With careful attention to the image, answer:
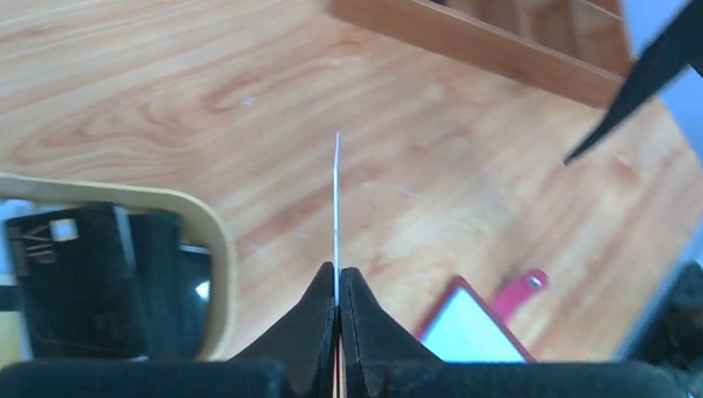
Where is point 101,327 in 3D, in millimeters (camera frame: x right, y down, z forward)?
(-128, 66, 251)

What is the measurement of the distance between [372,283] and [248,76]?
0.175m

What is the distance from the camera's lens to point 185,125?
0.329 metres

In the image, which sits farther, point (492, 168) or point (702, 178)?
point (702, 178)

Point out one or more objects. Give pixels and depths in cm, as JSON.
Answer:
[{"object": "dish", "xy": [218, 262], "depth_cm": 28.3}]

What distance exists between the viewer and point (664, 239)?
1.843ft

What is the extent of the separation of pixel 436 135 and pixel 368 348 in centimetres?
37.0

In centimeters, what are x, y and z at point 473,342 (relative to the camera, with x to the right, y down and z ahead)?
(9.3, 11.0, 38.1)

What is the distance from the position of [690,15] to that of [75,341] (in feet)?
1.003

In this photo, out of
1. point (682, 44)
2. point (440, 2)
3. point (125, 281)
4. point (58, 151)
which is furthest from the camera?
point (440, 2)

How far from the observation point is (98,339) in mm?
248

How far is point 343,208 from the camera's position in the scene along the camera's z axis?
369mm

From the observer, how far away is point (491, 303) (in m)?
0.410

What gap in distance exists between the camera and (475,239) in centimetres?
42.3

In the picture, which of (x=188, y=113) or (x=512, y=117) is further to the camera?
(x=512, y=117)

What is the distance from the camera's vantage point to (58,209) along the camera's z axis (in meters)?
0.258

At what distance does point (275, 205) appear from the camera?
0.343 meters

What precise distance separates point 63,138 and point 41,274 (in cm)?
8.7
